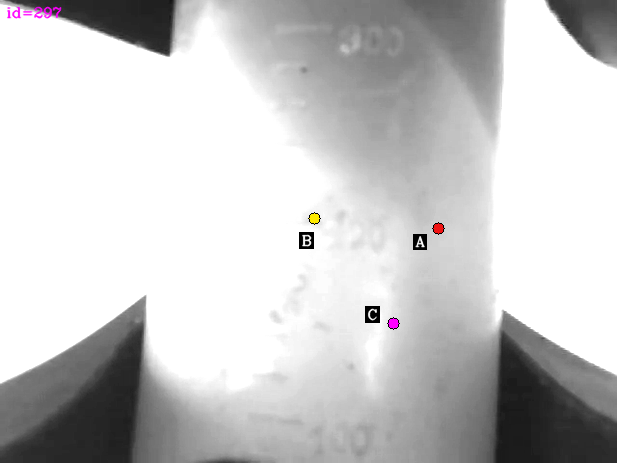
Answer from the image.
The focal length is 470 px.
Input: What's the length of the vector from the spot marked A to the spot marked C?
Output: 1.7 cm
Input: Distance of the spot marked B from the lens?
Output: 7.0 cm
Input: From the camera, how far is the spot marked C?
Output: 7.0 cm
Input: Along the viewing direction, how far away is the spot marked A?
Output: 7.4 cm
